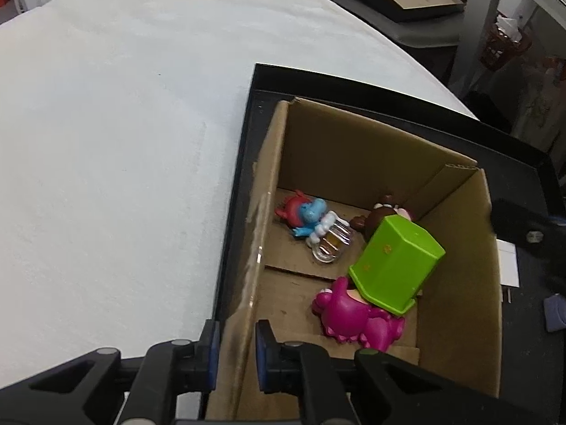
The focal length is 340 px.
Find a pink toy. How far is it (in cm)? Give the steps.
Position in the image: (350, 320)
Opposite edges: (339, 342), (368, 302)
Size in the image = √((368 - 339)² + (342 - 302)²) = 49 px
Physical size ≈ 3.1 cm
Distance = focal length × physical size / size in the image = 340 × 3.1 / 49 = 21.5 cm
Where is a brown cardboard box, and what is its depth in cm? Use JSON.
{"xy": [339, 156], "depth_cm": 21.6}
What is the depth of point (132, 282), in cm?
23.3
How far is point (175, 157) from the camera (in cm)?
27.8
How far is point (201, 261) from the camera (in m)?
0.24
